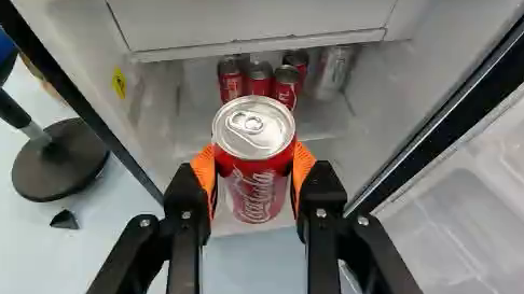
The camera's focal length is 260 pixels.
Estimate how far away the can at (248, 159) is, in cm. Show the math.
Real size ≈ 4.8 cm
Edge pixels: (216, 159), (291, 159)
Size in the image = 291 - 216 = 75 px
Depth = focal length * real size / size in the image = 260 * 4.8 / 75 = 16.6 cm
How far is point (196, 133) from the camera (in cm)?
54.1
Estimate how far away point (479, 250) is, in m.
0.296
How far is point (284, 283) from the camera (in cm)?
70.0
